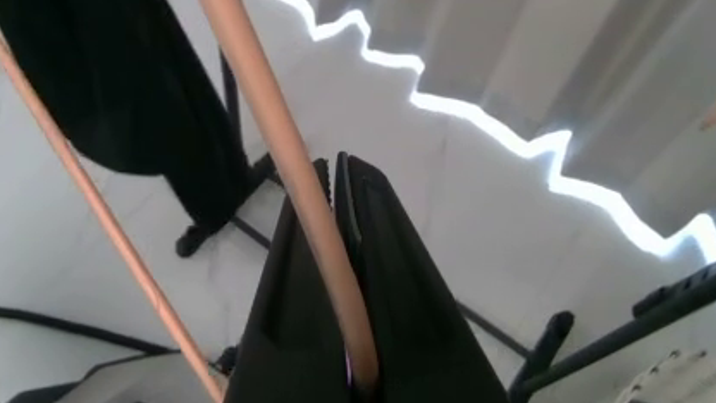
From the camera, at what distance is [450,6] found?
1.21 meters

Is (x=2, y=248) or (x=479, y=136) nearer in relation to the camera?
(x=2, y=248)

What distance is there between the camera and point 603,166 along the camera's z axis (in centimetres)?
129.0

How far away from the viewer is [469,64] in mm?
1317

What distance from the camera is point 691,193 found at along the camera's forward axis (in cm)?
119.8

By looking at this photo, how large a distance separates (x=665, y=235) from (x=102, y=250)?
1221 millimetres

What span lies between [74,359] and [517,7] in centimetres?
111.5

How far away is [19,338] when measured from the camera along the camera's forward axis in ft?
3.35

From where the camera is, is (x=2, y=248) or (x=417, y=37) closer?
(x=2, y=248)

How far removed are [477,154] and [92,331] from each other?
0.96 meters

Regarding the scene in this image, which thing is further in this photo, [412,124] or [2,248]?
[412,124]

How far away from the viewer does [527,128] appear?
1356mm

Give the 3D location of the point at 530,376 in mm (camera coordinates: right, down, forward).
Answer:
(334, 342, 1144)

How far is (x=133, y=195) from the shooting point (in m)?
1.26

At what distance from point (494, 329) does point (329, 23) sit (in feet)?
2.91

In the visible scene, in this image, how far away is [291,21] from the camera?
152.6cm

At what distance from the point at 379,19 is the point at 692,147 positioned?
0.72 m

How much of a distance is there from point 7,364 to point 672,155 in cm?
136.8

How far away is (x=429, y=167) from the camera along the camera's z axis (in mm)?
1370

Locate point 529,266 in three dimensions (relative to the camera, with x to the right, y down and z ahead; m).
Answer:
(0.371, 0.140, 1.283)

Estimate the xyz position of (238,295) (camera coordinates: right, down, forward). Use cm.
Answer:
(-26.0, 20.1, 118.4)
